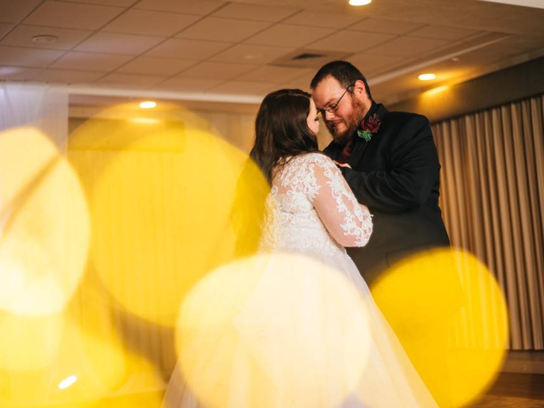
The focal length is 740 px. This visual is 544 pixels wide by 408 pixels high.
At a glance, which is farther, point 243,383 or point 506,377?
point 506,377

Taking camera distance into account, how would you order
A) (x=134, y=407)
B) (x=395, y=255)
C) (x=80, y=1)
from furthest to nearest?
(x=134, y=407) > (x=80, y=1) > (x=395, y=255)

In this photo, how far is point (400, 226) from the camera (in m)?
3.00

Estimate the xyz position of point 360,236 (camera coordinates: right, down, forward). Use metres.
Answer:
(0.32, 0.12, 2.65)

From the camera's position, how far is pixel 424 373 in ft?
9.86

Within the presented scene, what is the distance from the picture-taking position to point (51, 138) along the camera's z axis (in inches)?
260

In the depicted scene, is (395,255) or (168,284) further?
(168,284)

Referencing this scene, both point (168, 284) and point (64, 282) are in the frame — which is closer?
point (64, 282)

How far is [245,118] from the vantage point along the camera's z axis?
8835 mm

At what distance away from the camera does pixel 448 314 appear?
10.00ft

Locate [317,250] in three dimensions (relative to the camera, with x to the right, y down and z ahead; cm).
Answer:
(17, 17, 273)

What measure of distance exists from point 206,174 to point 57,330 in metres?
2.75

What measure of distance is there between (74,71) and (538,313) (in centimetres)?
464

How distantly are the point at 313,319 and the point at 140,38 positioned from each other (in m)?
3.70

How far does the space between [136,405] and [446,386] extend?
3972mm

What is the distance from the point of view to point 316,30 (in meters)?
5.71

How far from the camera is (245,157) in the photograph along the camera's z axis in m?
8.91

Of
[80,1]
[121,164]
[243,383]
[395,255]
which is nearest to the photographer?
[243,383]

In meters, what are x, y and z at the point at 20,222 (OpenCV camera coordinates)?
(-2.17, 0.16, 6.43)

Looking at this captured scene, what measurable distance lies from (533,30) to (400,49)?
1.11m

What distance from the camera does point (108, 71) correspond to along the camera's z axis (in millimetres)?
6642

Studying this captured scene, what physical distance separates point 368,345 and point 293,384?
32 centimetres

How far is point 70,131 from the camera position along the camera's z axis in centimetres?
793
